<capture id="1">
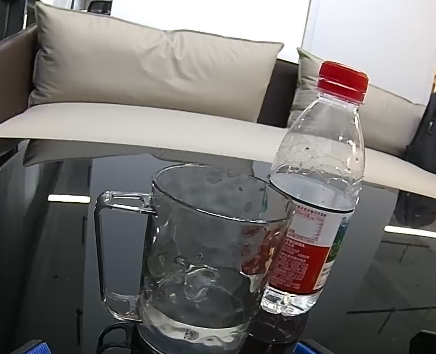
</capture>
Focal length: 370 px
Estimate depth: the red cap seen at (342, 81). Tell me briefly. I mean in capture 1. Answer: Roughly 0.229 m.
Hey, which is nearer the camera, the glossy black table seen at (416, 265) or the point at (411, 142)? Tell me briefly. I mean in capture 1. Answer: the glossy black table seen at (416, 265)
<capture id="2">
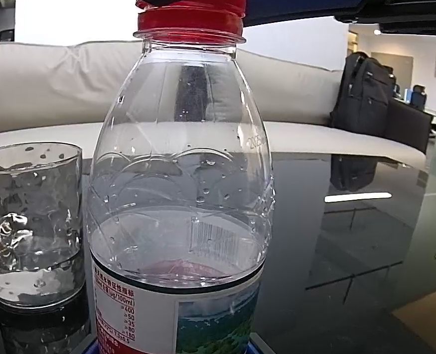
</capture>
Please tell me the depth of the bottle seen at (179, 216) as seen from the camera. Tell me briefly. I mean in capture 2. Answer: Approximately 0.091 m.
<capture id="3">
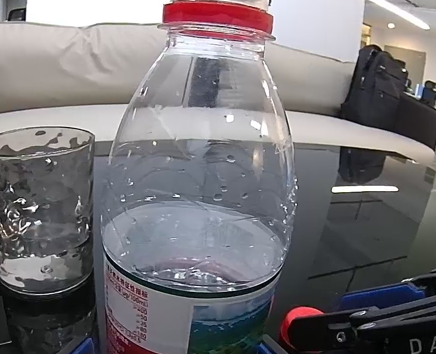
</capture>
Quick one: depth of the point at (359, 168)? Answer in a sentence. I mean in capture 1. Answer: I'd say 0.238 m.
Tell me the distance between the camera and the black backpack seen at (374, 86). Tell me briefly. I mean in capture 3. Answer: About 1.766 m from the camera.
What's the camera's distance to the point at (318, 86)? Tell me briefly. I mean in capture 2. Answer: Approximately 1.902 m.
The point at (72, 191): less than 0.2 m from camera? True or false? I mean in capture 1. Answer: False
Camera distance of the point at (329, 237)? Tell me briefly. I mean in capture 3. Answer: Depth: 0.366 m.
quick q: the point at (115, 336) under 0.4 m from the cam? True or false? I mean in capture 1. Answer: True
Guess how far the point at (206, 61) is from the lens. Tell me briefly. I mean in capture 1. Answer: Close to 1.504 m.
